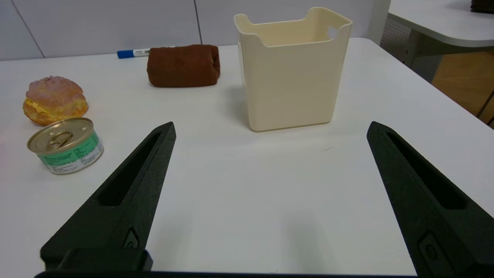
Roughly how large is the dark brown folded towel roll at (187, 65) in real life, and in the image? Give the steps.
Physical span: about 12.6 cm
Opposite edges: (147, 67), (220, 64)
Span in pixels = sqrt((220 - 147)^2 + (67 - 64)^2) = 73 px
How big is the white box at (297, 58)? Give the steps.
Physical span: about 14.1 cm
Opposite edges: (293, 20), (305, 125)
Span in pixels = sqrt((305 - 293)^2 + (125 - 20)^2) = 106 px
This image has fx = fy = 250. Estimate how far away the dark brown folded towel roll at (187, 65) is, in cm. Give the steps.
Distance = focal length * physical span / span in pixels = 250 * 12.6 / 73 = 43.2 cm
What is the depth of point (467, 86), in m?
1.847
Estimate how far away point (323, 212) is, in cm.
22.3
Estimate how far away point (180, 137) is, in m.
0.326
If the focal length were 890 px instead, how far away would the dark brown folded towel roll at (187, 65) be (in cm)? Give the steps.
Distance = focal length * physical span / span in pixels = 890 * 12.6 / 73 = 153.6 cm
